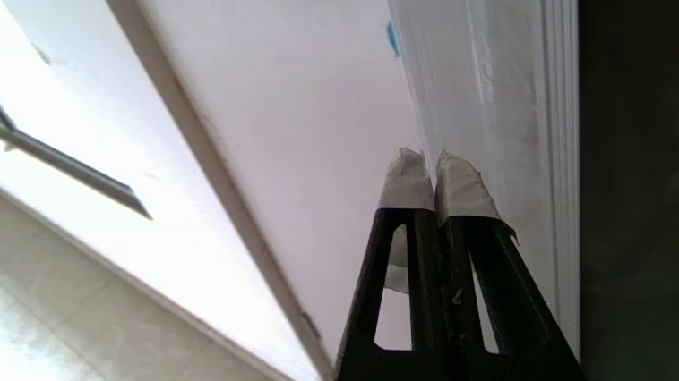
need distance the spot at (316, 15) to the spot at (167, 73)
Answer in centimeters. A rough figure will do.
36 cm
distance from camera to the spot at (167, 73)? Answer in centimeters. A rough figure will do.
83 cm
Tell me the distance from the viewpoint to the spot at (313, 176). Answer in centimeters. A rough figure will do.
77 cm
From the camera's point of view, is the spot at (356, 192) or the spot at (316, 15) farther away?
the spot at (356, 192)
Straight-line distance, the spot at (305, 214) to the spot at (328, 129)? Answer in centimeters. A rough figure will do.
22 cm
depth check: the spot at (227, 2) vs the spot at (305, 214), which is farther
the spot at (305, 214)
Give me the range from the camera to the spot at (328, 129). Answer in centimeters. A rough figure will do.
67 cm
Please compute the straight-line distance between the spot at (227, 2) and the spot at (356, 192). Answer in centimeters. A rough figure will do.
27 cm
